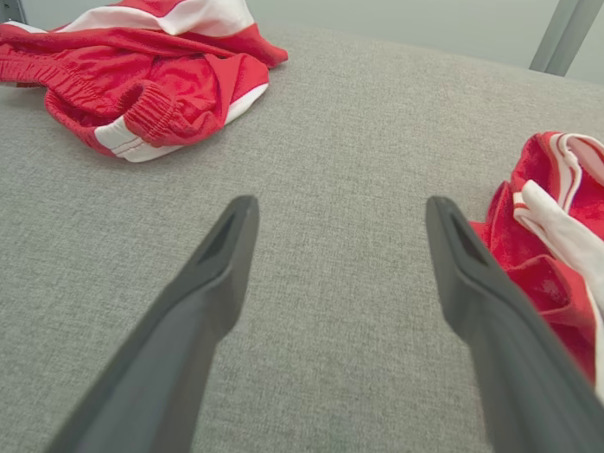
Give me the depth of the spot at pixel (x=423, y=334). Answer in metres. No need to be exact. 0.19 metres
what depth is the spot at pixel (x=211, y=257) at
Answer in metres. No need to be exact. 0.09 metres
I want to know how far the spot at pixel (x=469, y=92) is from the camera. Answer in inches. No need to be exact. 14 inches
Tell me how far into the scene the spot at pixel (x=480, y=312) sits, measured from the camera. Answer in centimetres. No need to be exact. 7 centimetres
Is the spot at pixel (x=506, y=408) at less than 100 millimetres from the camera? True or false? true
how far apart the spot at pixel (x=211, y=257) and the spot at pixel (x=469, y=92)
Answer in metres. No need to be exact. 0.33 metres
